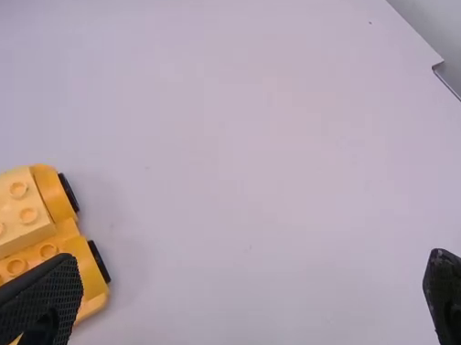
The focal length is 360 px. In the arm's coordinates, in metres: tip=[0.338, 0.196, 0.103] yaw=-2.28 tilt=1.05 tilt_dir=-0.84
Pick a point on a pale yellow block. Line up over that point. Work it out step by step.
Pale yellow block: pixel (7, 209)
Spot straight below the gripper: (197, 326)
Offset right in the image ≈ -0.105 m
Offset up in the image ≈ 0.047 m
Image right, in the arm's axes = (cos(yaw), sin(yaw)) = (cos(-2.28), sin(-2.28)) = (-0.651, -0.759)
Image up, in the arm's axes = (-sin(yaw), cos(yaw)) = (0.759, -0.651)
Move = offset right * image right + offset up * image up = -0.105 * (-0.651, -0.759) + 0.047 * (0.759, -0.651) = (0.104, 0.049) m
Target = tip + move = (0.338, 0.196) + (0.104, 0.049) = (0.442, 0.245) m
Distance to move = sqrt(0.104^2 + 0.049^2) = 0.115 m
Lined up before the move (within 0.02 m)? 0.115 >= 0.02, so no
